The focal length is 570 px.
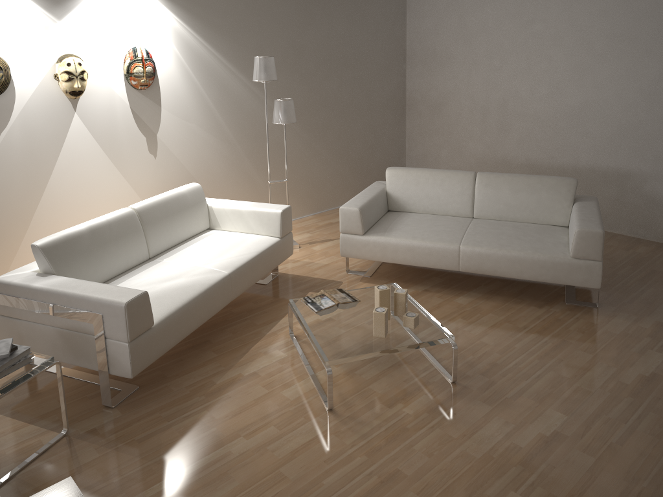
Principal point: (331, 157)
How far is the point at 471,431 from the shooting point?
8.42 ft

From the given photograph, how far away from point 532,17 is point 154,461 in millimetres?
4865

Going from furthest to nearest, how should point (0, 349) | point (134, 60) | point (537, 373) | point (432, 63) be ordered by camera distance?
1. point (432, 63)
2. point (134, 60)
3. point (537, 373)
4. point (0, 349)

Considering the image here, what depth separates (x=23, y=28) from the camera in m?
3.90

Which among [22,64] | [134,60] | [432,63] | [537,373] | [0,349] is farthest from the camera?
[432,63]

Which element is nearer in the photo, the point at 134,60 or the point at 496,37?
the point at 134,60

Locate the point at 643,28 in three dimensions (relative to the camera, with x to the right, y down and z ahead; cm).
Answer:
(263, -109, 478)

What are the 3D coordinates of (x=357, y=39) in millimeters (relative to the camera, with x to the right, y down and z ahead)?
(275, -1269, 6090)

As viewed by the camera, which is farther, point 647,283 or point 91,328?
point 647,283

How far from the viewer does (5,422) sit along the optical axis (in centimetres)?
270

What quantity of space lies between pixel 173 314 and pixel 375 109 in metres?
3.94

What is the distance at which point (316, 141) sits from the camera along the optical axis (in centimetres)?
588

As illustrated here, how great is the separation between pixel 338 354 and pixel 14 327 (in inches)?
67.0

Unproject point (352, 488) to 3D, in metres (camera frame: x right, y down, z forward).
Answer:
(0.08, 1.31, 2.25)

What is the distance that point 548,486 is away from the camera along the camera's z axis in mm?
2238

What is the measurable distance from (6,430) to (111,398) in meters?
0.47

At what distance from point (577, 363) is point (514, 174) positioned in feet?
5.25

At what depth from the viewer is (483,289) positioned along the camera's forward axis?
13.3ft

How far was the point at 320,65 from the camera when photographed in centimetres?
578

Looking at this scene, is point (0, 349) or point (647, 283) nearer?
point (0, 349)

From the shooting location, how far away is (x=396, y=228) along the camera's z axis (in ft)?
13.8

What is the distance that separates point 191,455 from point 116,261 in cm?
136

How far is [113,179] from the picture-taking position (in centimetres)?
446
